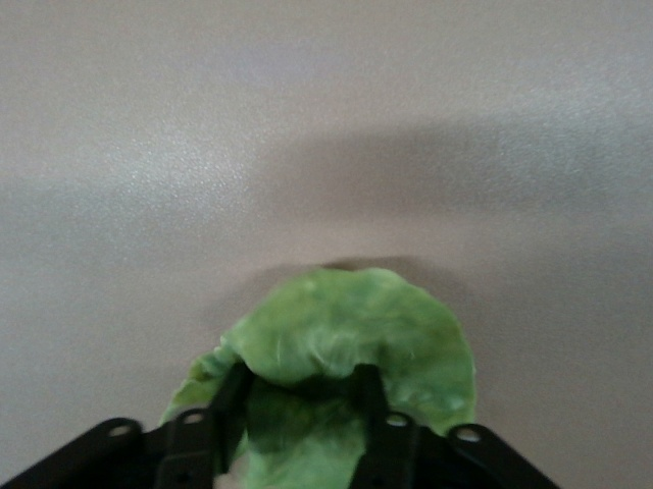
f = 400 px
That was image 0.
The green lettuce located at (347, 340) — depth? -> Measured from the camera, the green lettuce located at (347, 340) is 131 mm away.
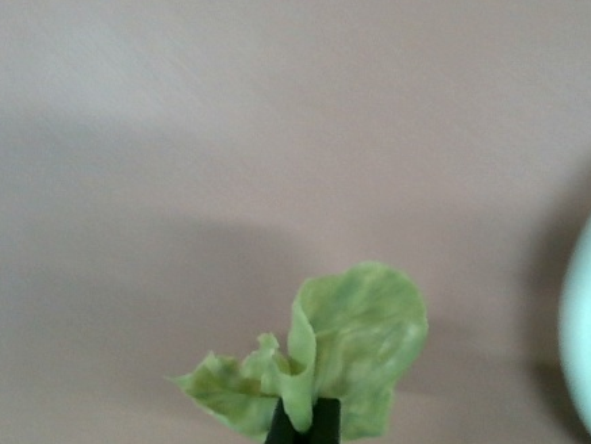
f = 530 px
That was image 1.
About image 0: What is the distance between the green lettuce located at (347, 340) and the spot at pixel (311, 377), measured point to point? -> The distance from the green lettuce located at (347, 340) to the spot at pixel (311, 377) is 18 mm.
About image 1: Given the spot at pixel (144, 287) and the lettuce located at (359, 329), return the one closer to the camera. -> Comparing the spot at pixel (144, 287) and the lettuce located at (359, 329), the smaller distance from the camera belongs to the lettuce located at (359, 329).
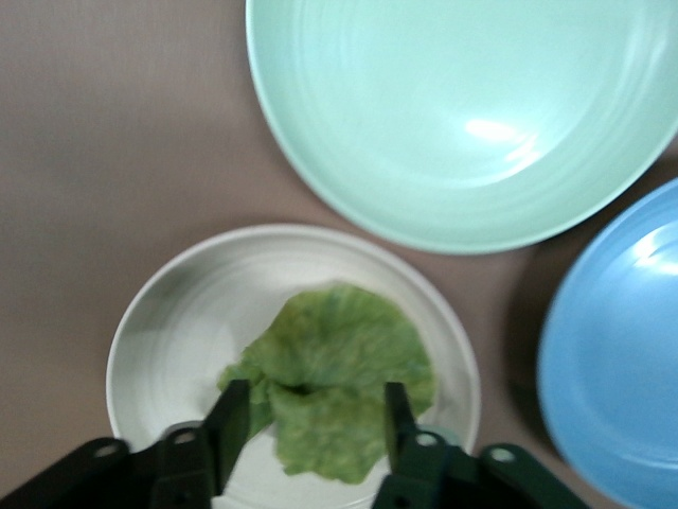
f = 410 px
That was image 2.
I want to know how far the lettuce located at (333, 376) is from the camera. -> In camera coordinates, the lettuce located at (333, 376) has a depth of 225 mm.
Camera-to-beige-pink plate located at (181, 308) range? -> The beige-pink plate located at (181, 308) is at a depth of 220 mm.
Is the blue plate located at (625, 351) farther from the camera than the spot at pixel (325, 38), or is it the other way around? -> From the camera's viewpoint, the farther of the blue plate located at (625, 351) and the spot at pixel (325, 38) is the blue plate located at (625, 351).
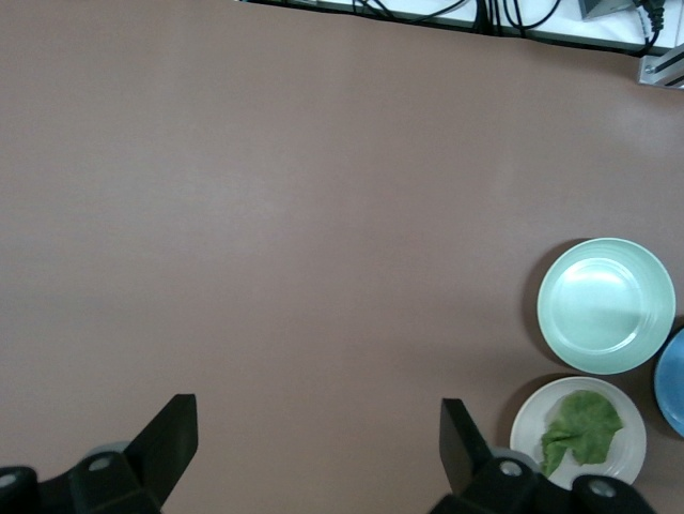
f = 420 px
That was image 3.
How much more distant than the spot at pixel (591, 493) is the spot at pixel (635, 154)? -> The extra depth of the spot at pixel (635, 154) over the spot at pixel (591, 493) is 516 mm.
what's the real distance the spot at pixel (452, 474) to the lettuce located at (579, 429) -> The actual distance between the spot at pixel (452, 474) and the lettuce located at (579, 429) is close to 600 mm.
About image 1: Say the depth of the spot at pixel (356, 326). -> The spot at pixel (356, 326) sits 162 mm from the camera.
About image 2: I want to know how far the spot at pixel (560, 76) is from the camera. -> In camera coordinates, the spot at pixel (560, 76) has a depth of 189 mm.
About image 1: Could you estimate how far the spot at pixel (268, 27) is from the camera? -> The camera depth at the spot at pixel (268, 27) is 248 mm.
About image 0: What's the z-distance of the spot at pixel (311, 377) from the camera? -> The spot at pixel (311, 377) is at a depth of 134 mm.
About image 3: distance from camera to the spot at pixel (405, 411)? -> The spot at pixel (405, 411) sits 624 mm from the camera.
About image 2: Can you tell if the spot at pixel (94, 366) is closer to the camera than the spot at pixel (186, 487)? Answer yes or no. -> No.
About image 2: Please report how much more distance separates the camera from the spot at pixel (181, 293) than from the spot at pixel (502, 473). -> Relative to the spot at pixel (502, 473), the spot at pixel (181, 293) is further back by 117 mm.
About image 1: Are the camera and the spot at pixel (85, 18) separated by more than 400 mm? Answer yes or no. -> No.
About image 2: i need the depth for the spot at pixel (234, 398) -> The z-distance from the camera to the spot at pixel (234, 398) is 142 mm.
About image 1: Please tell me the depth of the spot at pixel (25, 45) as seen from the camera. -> Along the camera's viewing axis, the spot at pixel (25, 45) is 265 mm out.
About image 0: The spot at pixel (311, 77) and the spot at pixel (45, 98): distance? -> Between the spot at pixel (311, 77) and the spot at pixel (45, 98), the distance is 95 mm.
